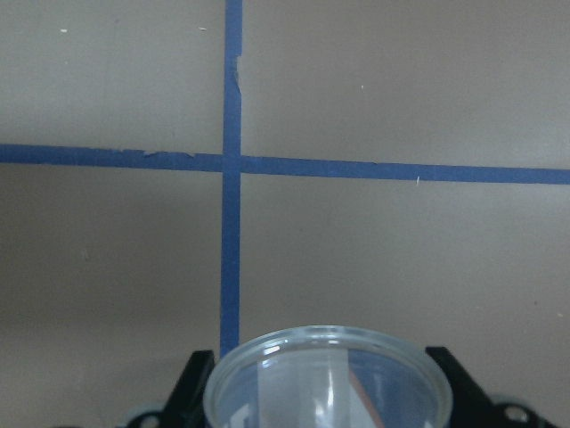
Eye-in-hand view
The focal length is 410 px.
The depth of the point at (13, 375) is 0.198 meters.
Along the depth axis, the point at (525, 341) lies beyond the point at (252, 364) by 0.082 meters.
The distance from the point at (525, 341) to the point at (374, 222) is 0.115 meters.
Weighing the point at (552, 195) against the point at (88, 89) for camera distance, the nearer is the point at (88, 89).
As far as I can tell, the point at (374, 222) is 0.239 meters from the camera.
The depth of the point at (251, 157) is 0.232 meters.
